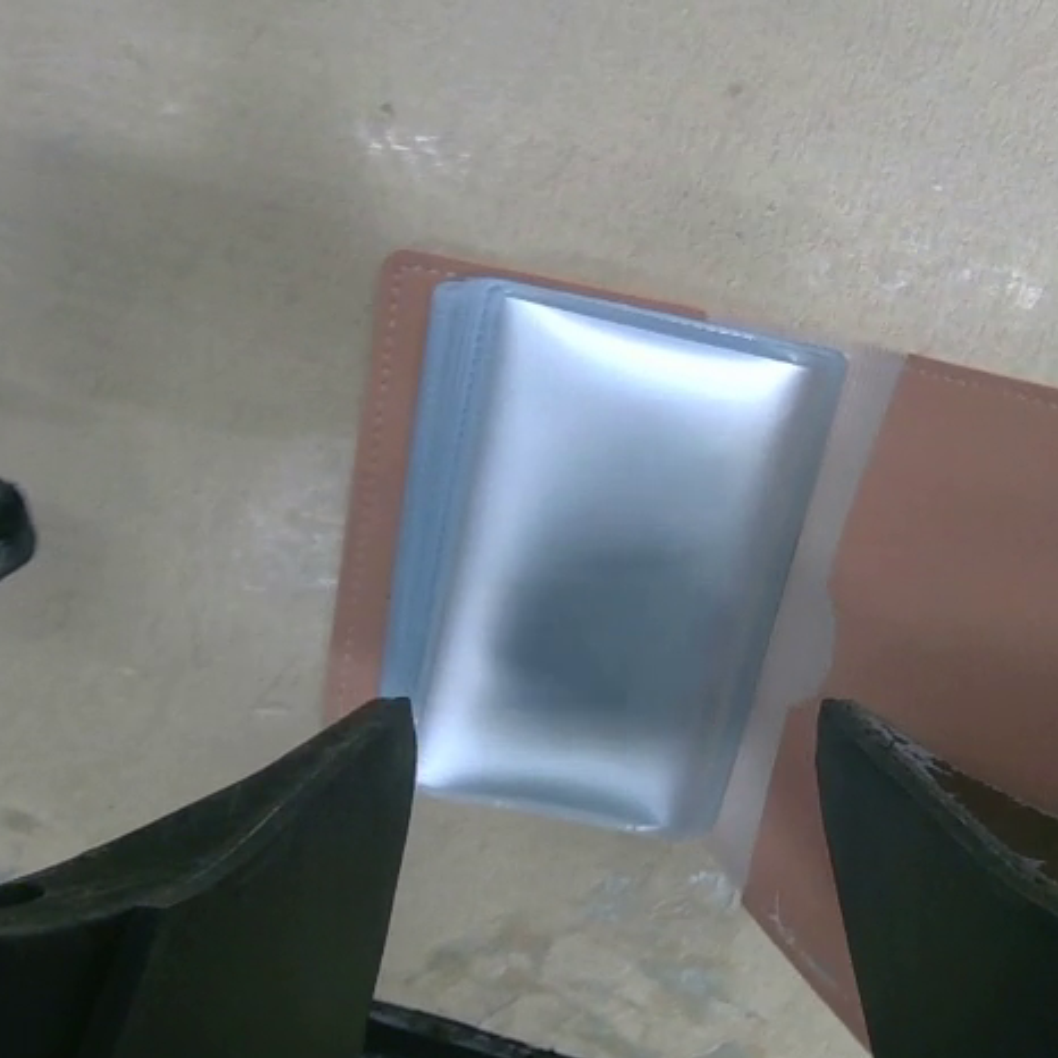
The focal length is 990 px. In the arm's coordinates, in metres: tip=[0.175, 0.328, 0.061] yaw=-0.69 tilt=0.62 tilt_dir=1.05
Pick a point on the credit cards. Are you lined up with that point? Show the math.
Credit cards: pixel (623, 546)
Where the gripper would land if it went straight down: (638, 666)
Gap right in the picture ≈ -0.003 m
Gap up in the picture ≈ 0.022 m
Picture right, in the arm's axes = (cos(yaw), sin(yaw)) = (cos(-0.69), sin(-0.69)) = (0.771, -0.637)
Picture up, in the arm's axes = (-sin(yaw), cos(yaw)) = (0.637, 0.771)
Move = gap right × picture right + gap up × picture up = -0.003 × (0.771, -0.637) + 0.022 × (0.637, 0.771) = (0.012, 0.019) m
New position = tip + move = (0.175, 0.328) + (0.012, 0.019) = (0.187, 0.347) m
Distance to move = √(0.012² + 0.019²) = 0.022 m
Lined up (within 0.02 m)? 0.022 ≥ 0.02, so no
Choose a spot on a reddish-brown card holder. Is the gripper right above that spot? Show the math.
Reddish-brown card holder: pixel (1009, 568)
Where the gripper would land if it went straight down: (638, 666)
Gap right in the picture ≈ 0.055 m
Gap up in the picture ≈ 0.026 m
Picture right, in the arm's axes = (cos(yaw), sin(yaw)) = (cos(-0.69), sin(-0.69)) = (0.771, -0.637)
Picture up, in the arm's axes = (-sin(yaw), cos(yaw)) = (0.637, 0.771)
Move = gap right × picture right + gap up × picture up = 0.055 × (0.771, -0.637) + 0.026 × (0.637, 0.771) = (0.059, -0.015) m
New position = tip + move = (0.175, 0.328) + (0.059, -0.015) = (0.234, 0.313) m
Distance to move = √(0.059² + (-0.015)²) = 0.061 m
Lined up (within 0.02 m)? 0.061 ≥ 0.02, so no
